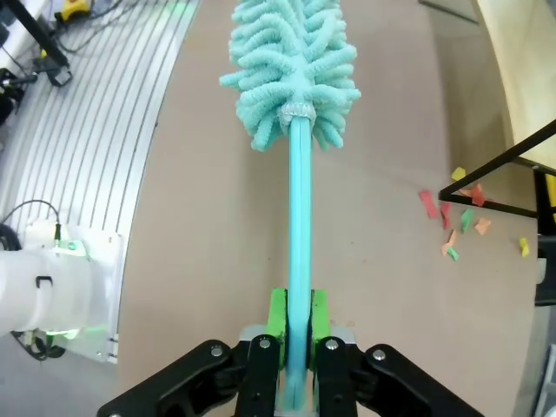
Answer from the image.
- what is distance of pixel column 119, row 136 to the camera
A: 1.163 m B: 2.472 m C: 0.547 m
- C
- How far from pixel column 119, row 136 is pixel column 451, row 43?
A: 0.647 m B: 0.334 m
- A
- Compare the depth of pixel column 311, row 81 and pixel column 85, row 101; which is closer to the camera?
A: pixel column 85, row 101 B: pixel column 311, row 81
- B
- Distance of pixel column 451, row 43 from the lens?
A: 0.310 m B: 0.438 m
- B
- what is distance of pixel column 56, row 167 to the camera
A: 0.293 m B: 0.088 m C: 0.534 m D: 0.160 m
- C
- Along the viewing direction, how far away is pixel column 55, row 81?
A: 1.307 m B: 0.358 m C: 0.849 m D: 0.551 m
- D
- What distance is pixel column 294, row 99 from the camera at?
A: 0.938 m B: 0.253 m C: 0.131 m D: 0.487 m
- C
